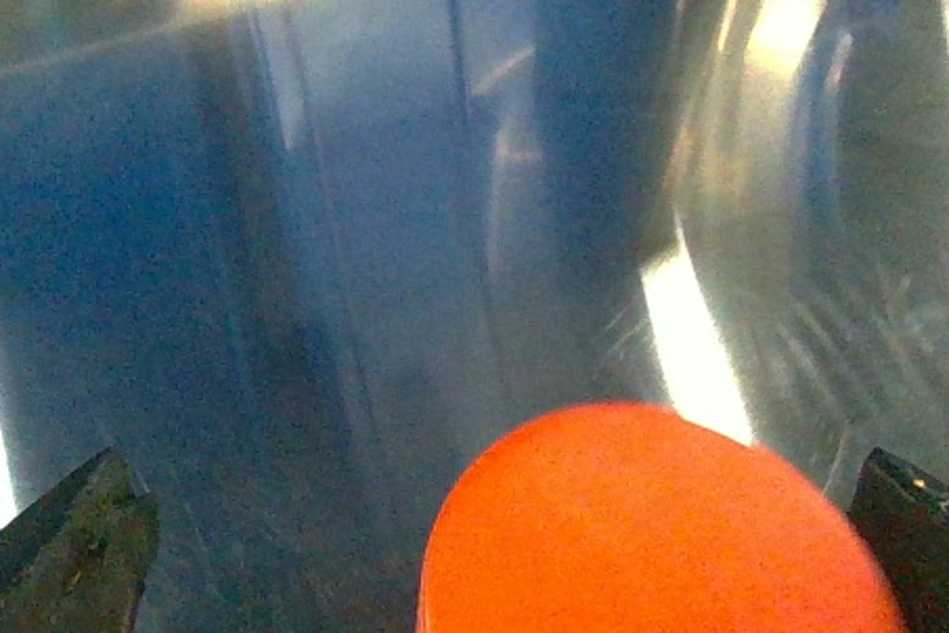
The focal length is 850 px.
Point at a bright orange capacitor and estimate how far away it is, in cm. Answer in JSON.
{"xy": [650, 606], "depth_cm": 7.1}
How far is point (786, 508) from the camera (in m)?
0.08
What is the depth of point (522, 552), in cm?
7.5
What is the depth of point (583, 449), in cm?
8.2
